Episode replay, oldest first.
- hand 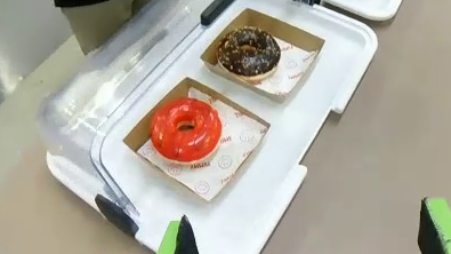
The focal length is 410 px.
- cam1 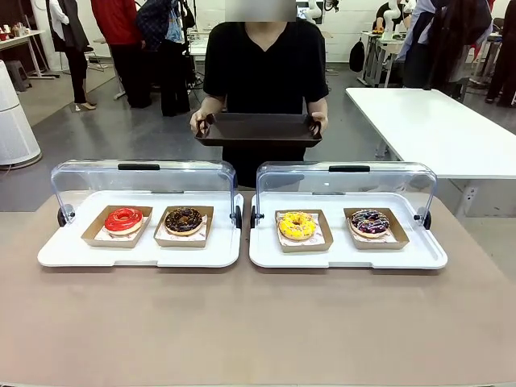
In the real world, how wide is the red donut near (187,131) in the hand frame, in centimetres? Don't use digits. nine centimetres
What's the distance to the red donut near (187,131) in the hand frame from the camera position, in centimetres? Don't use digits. fifty-three centimetres
